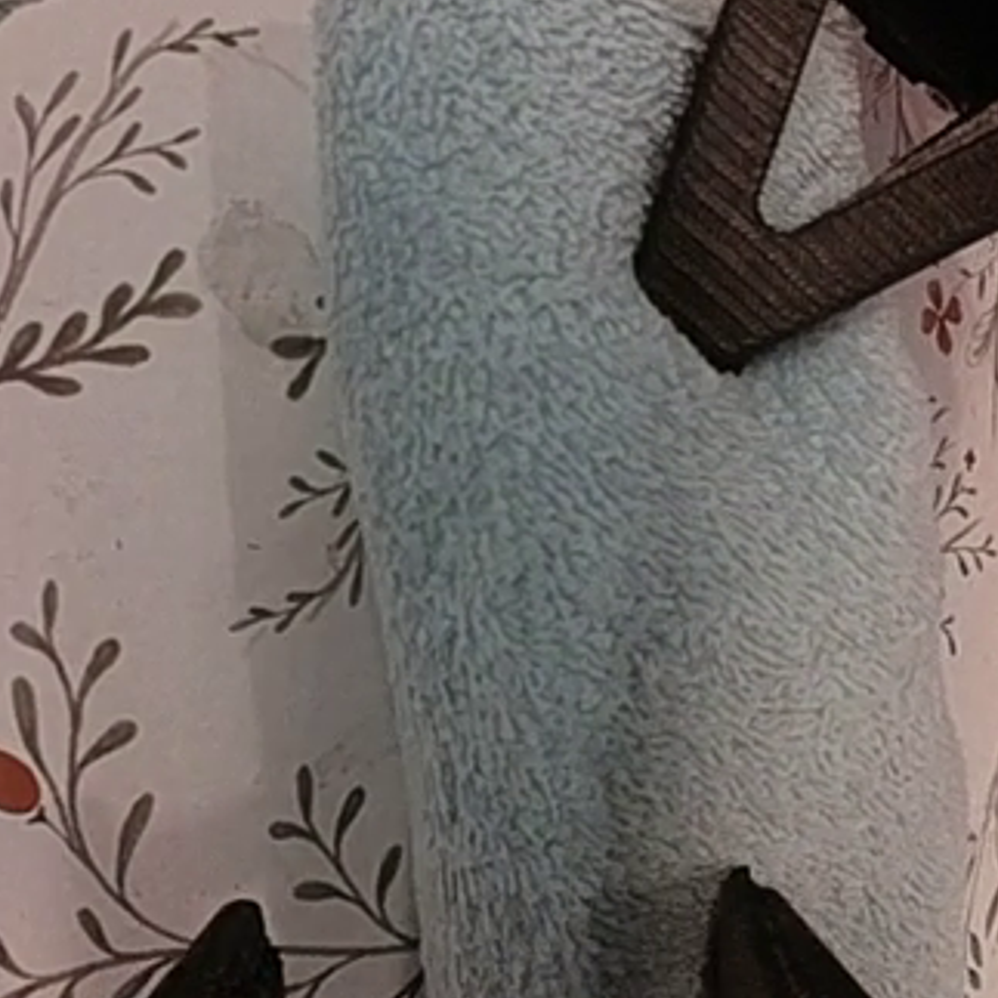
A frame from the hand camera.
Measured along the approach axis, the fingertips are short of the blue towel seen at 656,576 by 2.4 centimetres.
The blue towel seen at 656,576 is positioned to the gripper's right.
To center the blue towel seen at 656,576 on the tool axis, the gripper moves 1.6 centimetres to the right and 2.8 centimetres up.
